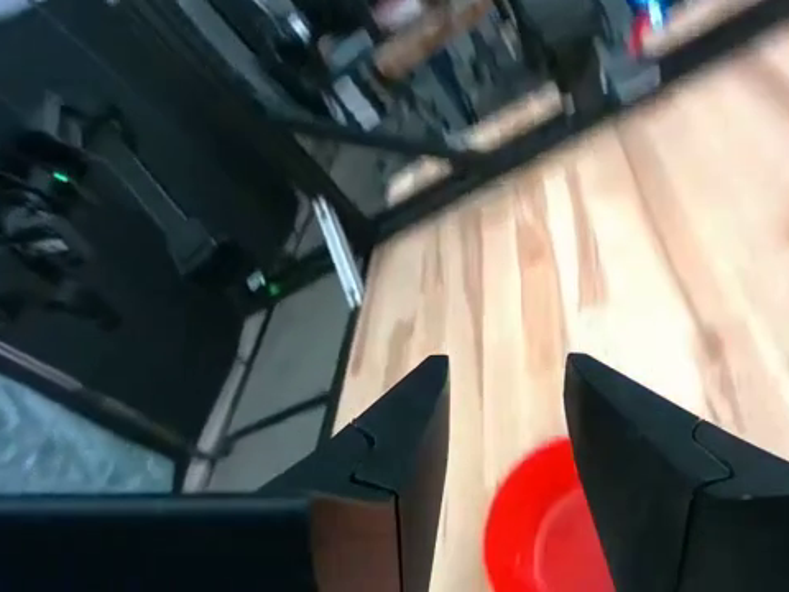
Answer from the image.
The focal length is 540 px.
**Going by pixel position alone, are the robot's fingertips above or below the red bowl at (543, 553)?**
above

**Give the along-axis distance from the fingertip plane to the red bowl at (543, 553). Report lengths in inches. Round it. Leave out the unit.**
7

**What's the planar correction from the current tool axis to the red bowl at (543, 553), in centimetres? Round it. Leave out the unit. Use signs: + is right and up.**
[4, -23]

